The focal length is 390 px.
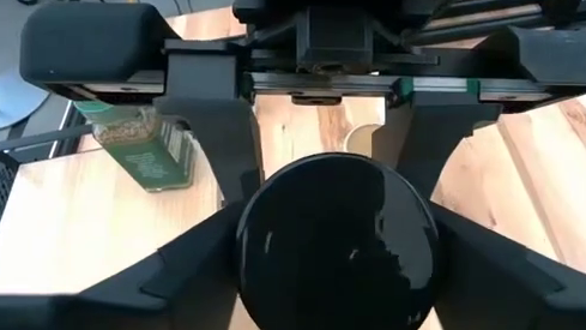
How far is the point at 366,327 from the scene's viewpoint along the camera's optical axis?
0.082 metres

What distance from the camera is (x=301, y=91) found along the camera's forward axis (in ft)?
0.466

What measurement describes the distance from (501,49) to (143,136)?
22.2cm

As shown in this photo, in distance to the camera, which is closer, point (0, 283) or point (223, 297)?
point (223, 297)

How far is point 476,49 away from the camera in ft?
0.446

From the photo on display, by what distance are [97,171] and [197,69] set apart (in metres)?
0.280

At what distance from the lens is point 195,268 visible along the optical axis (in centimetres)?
6.8

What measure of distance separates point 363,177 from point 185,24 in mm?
694

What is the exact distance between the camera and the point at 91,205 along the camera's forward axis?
0.334 meters

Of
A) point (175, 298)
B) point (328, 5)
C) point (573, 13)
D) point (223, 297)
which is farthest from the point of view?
point (573, 13)

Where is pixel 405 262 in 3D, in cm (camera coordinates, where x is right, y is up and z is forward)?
(2.4, -2.1, 8.3)

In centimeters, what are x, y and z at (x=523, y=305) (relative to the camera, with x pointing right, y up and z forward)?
(3.7, -2.2, 6.2)

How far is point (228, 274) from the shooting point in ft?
0.281

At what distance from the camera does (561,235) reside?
0.400 meters

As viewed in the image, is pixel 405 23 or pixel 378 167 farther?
pixel 405 23

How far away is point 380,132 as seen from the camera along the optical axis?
158mm

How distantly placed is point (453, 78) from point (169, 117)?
0.095 metres

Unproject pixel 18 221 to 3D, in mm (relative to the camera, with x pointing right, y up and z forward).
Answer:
(-238, -49, 339)

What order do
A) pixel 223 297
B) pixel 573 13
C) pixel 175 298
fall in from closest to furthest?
pixel 175 298 → pixel 223 297 → pixel 573 13

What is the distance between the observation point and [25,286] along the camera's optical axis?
0.997ft

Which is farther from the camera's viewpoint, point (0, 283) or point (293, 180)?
point (0, 283)

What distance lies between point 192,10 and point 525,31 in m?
2.065

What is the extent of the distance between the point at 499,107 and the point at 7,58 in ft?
8.082
